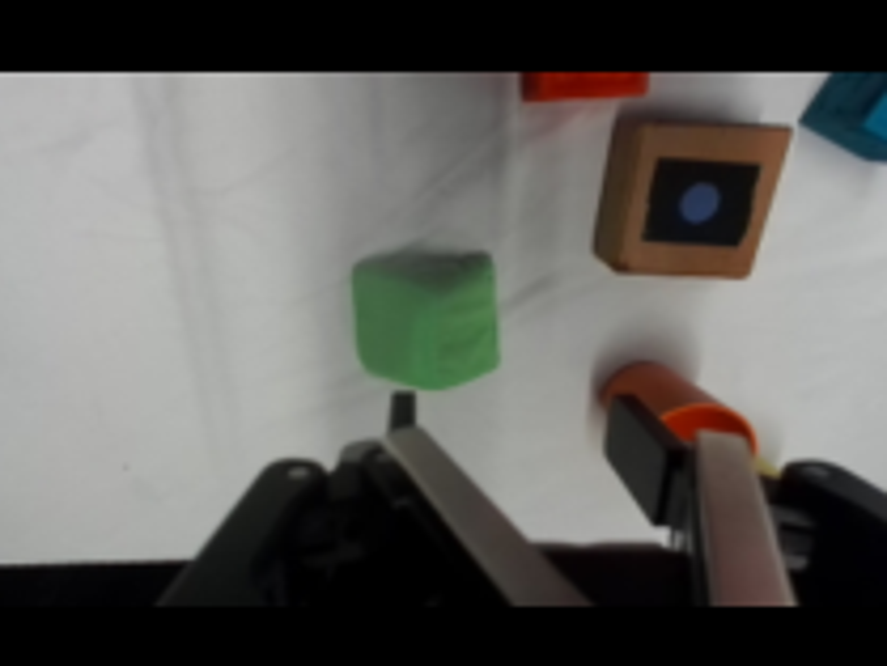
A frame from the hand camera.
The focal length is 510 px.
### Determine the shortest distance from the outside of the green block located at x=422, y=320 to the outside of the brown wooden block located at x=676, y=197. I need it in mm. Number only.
65

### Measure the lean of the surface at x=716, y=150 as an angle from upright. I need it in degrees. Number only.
89

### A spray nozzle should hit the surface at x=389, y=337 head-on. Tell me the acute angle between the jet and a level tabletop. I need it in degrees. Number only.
51

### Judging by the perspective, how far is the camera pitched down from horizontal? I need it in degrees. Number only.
69

